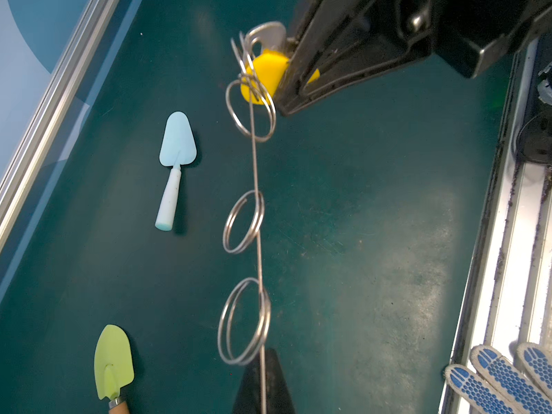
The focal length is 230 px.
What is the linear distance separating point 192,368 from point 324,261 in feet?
0.778

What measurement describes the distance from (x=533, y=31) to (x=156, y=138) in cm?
46.7

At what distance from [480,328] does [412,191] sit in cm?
16.8

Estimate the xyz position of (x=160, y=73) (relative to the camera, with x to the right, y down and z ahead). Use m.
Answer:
(-0.236, -0.250, 0.482)

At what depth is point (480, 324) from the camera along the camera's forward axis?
0.274 metres

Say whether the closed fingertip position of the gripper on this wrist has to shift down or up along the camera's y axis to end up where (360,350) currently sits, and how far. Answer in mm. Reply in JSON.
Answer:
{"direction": "down", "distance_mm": 108}

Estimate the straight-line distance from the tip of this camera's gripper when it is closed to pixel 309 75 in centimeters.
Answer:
12.4

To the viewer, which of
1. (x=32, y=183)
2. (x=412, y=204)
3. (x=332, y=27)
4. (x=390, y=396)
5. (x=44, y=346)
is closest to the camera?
(x=332, y=27)

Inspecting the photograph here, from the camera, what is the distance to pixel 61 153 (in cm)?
45.2

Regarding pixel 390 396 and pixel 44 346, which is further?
pixel 44 346

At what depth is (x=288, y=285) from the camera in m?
0.319

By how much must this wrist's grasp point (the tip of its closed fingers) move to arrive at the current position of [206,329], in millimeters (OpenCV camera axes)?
(-95, 108, 230)

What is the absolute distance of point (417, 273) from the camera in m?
0.300

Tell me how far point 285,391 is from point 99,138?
56.8 centimetres

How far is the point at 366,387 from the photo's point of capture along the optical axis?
270 mm

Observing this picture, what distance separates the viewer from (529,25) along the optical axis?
10.4 centimetres

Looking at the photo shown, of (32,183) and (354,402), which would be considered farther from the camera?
(32,183)

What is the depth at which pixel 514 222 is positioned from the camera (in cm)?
30.1

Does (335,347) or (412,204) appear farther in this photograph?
(412,204)

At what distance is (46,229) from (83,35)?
351 mm

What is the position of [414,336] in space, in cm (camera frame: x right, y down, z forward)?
(16.7, 14.7, 28.0)

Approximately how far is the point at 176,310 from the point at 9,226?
0.327 meters

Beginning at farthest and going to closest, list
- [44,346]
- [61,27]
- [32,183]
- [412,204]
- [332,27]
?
[61,27] → [32,183] → [44,346] → [412,204] → [332,27]

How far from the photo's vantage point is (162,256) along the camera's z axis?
36.3 centimetres

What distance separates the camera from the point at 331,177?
13.98 inches

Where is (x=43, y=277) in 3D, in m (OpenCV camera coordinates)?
(-0.438, 0.122, 0.393)

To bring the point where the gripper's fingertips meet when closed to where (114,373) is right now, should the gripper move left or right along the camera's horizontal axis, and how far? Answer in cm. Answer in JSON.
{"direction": "left", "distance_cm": 23.6}
